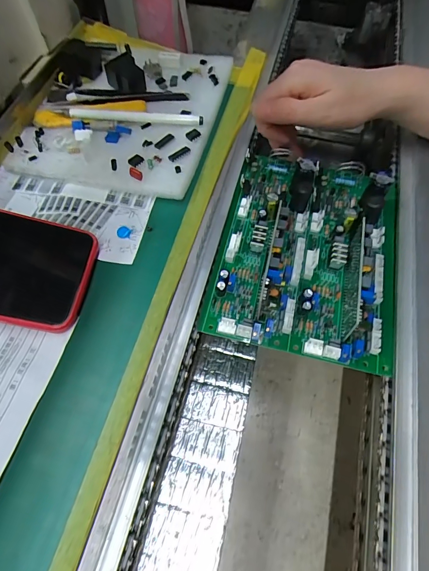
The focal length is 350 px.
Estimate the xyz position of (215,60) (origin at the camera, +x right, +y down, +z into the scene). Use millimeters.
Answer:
(1, -223, 346)

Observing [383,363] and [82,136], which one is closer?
[383,363]

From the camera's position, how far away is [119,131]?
30.5cm

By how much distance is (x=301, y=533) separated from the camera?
0.279m

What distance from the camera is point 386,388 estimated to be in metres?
0.231

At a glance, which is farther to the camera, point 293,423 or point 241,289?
point 293,423

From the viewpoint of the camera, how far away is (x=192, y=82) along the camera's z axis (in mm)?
335

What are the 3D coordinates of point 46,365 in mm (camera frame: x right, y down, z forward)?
(-107, 51, 222)

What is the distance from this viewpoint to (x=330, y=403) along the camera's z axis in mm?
323

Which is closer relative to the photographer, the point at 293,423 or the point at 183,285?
the point at 183,285

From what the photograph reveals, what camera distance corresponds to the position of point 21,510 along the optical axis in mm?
186

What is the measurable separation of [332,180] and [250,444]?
24.4 centimetres

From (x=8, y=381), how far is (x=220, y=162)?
22.8 cm

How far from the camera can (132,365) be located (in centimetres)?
21.7

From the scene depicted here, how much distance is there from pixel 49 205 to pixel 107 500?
217 millimetres

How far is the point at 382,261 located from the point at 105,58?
1.074 ft

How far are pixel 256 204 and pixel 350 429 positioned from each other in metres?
0.214

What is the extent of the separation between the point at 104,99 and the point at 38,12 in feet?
0.673

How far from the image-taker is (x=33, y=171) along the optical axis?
11.52 inches

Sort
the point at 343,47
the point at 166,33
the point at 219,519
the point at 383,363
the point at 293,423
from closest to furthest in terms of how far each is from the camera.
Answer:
the point at 383,363
the point at 219,519
the point at 293,423
the point at 166,33
the point at 343,47

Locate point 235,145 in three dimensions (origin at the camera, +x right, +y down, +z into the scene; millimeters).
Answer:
(19, -128, 317)

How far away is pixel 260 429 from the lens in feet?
1.033

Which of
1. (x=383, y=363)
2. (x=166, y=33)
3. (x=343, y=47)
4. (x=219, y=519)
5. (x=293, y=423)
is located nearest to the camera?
(x=383, y=363)
